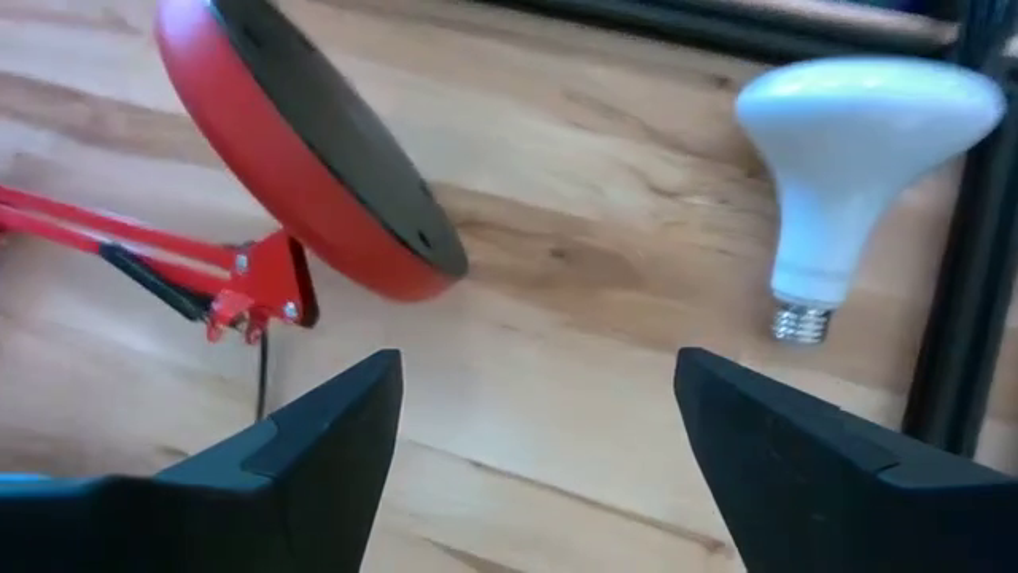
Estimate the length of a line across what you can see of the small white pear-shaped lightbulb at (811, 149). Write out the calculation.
True size: about 7.6 cm
Edge pixels: (740, 91), (885, 210)
Apparent size = sqrt((885 - 740)^2 + (210 - 91)^2) = 188 px
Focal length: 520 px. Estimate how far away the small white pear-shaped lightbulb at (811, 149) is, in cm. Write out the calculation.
Distance from the camera = focal length * true size / apparent size = 520 * 7.6 / 188 = 21.0 cm
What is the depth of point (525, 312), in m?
0.271
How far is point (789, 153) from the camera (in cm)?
21.0
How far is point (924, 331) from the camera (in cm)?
24.2
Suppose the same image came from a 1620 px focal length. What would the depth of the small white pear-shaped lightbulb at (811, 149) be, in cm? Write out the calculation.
Distance from the camera = focal length * true size / apparent size = 1620 * 7.6 / 188 = 65.5 cm
